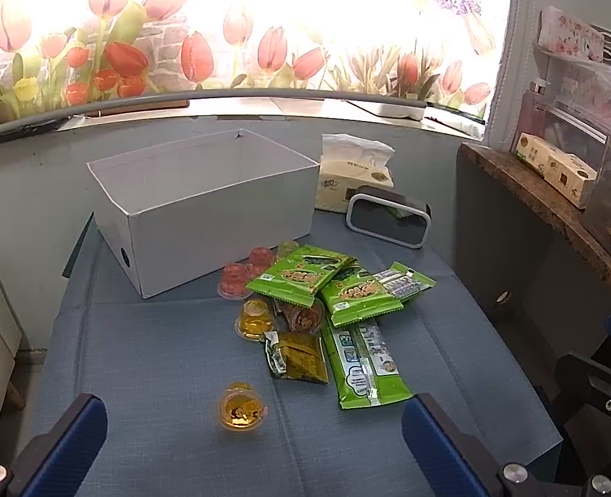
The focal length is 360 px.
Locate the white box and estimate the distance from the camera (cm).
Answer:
[205,207], 41.0 cm

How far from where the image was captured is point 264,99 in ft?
2.696

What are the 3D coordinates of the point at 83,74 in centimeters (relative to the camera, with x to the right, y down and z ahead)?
(-38.8, -33.7, 51.4)

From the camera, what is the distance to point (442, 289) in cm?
50.8

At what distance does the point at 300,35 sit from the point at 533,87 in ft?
2.157

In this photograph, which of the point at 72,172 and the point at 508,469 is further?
the point at 72,172

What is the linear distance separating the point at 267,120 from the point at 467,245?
74.1cm

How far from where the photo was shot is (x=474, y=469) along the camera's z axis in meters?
0.068

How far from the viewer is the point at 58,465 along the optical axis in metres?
0.061

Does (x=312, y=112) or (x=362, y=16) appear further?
(x=312, y=112)

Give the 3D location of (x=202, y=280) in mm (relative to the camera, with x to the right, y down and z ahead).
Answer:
(-133, 40, 453)

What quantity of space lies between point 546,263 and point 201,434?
147.8cm

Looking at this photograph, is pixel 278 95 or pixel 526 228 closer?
pixel 278 95

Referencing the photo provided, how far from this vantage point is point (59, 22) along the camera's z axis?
0.436 metres

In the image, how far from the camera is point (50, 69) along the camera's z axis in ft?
1.567

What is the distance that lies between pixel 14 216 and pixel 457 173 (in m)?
1.121

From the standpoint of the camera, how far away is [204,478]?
0.247m

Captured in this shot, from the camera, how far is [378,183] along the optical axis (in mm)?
606
